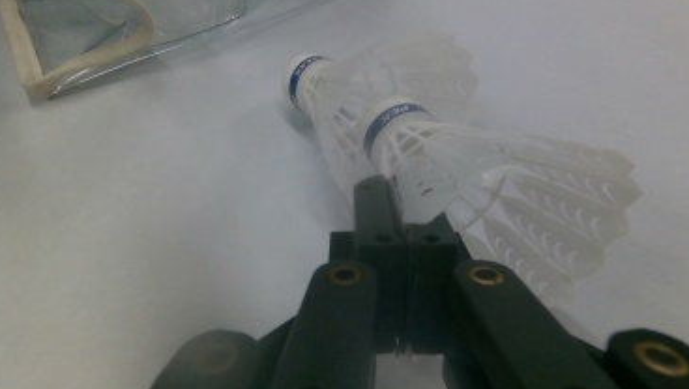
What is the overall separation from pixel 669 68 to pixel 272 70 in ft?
0.633

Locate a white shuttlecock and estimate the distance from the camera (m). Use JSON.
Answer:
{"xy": [482, 186], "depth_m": 0.116}

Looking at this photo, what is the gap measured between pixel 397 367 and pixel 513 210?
55mm

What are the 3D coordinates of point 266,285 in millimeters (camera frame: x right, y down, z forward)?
(-26, 31, 138)

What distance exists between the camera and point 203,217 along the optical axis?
157 millimetres

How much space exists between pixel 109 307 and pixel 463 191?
0.399 ft

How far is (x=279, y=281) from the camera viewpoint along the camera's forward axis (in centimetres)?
13.9

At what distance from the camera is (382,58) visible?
159 mm

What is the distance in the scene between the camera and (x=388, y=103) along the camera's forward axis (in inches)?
5.24

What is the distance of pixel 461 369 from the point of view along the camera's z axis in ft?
0.230

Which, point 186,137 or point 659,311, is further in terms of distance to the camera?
point 186,137

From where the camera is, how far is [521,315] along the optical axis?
61 mm

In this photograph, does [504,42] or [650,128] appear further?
[504,42]

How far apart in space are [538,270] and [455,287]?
0.054 m

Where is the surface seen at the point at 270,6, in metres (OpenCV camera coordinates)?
(-0.045, -0.115, 0.245)

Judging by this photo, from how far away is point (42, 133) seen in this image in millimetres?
192

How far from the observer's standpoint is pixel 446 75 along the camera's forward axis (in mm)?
154

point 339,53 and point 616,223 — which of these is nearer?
point 616,223
